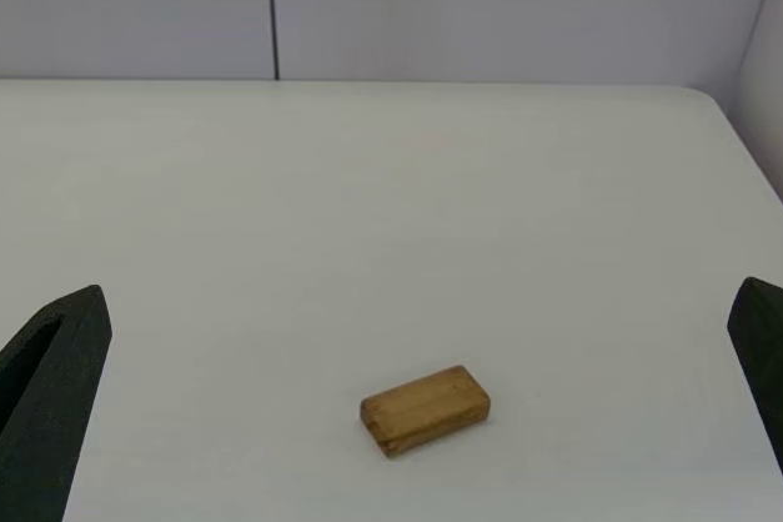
gripper opening for the rectangular block seen at [425, 407] = 3.3 centimeters
the rectangular block seen at [425, 407] estimated length = 6.3 centimeters
